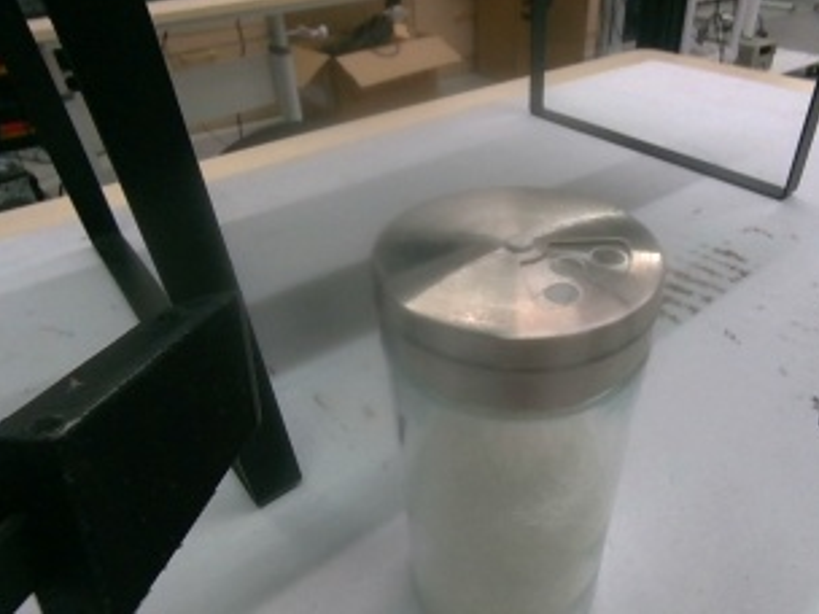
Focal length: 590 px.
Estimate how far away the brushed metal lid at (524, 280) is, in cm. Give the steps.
Real size ≈ 4.4 cm
Edges: (375, 280), (661, 280)
Size in the image = 661 - 375 = 286 px
Depth = focal length · real size / size in the image = 590 · 4.4 / 286 = 9.1 cm
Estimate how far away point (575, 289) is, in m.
0.088
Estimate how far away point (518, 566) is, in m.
0.117
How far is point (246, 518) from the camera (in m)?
0.170
